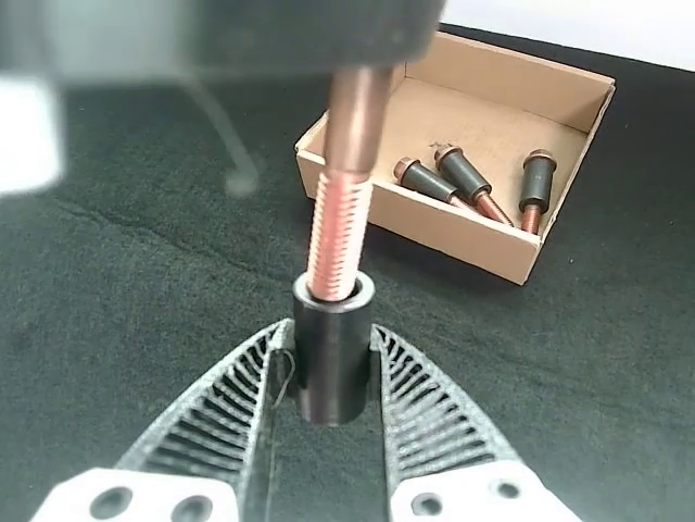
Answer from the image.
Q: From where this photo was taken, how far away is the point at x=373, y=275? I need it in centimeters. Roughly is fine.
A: That's 30 cm.
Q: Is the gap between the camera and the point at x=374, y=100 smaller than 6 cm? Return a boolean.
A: False
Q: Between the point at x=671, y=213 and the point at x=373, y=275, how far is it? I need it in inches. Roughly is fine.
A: Around 8 in, point to point.
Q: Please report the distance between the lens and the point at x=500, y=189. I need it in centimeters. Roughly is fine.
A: Estimated at 32 cm.
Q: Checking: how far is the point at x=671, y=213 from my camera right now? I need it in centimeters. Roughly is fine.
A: 31 cm.
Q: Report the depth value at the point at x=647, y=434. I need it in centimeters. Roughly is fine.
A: Roughly 24 cm from the viewpoint.
